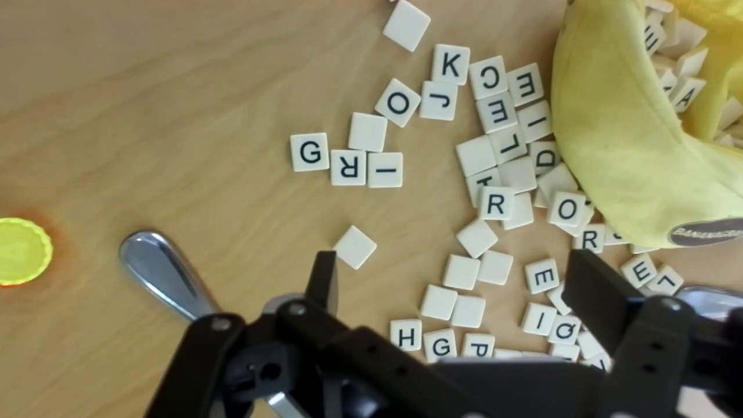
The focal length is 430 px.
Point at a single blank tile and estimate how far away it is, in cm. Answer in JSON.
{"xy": [355, 247], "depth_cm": 24.2}
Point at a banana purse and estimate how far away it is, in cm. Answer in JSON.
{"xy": [603, 128], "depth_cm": 21.2}
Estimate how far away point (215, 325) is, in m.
0.105
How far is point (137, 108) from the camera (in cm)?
21.2
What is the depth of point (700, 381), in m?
0.115
